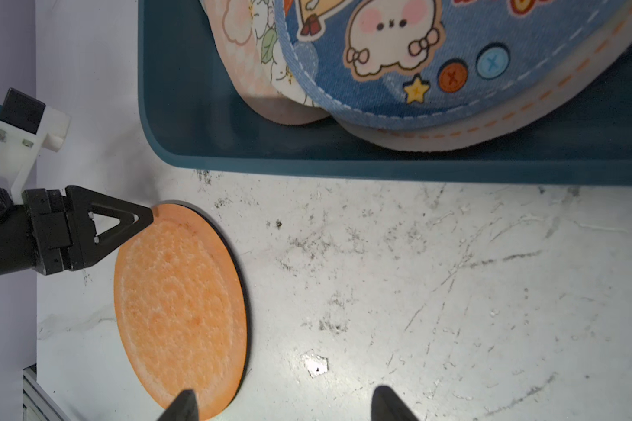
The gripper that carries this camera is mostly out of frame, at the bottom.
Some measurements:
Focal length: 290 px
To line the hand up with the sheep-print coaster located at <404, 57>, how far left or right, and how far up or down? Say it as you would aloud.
Right by six centimetres and up by ten centimetres
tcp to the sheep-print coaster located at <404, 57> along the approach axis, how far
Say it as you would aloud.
Twelve centimetres
